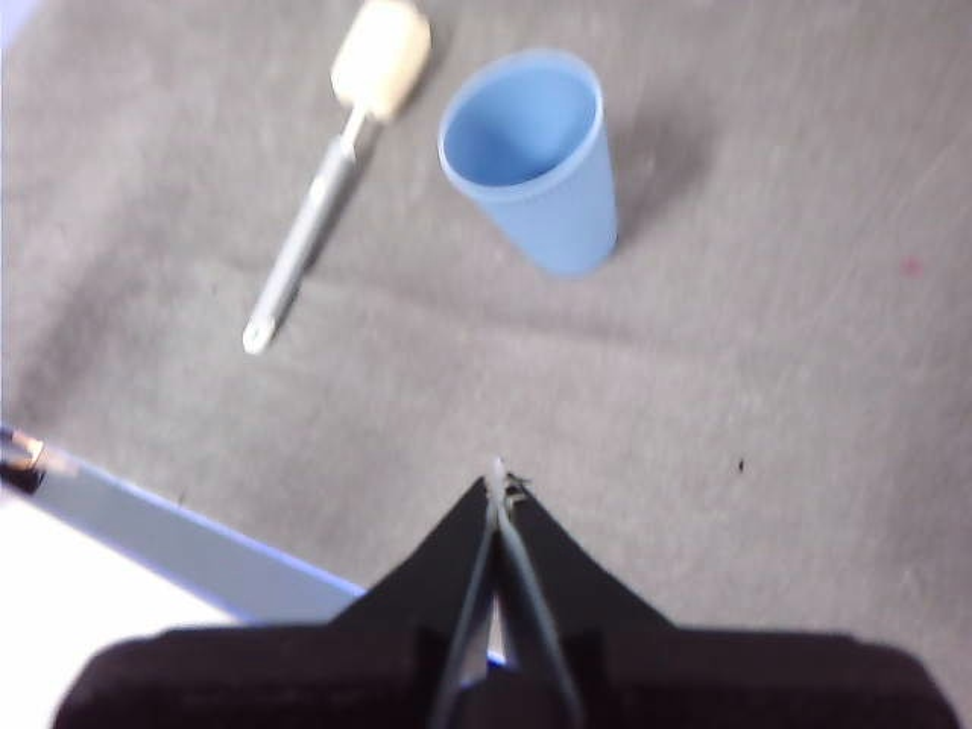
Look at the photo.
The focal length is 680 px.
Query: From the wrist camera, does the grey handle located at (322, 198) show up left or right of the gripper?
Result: My answer: left.
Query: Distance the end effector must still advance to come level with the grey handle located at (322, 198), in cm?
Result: 38.7 centimeters in the pointing direction.
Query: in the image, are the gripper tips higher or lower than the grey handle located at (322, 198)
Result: In the image, the gripper tips appear lower than the grey handle located at (322, 198).
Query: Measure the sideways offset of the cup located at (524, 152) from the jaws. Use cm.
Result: Looks like 1.6 centimeters right.
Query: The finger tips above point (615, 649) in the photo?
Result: Yes.
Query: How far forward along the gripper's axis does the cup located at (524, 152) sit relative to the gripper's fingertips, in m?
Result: Estimated 0.300 meters.
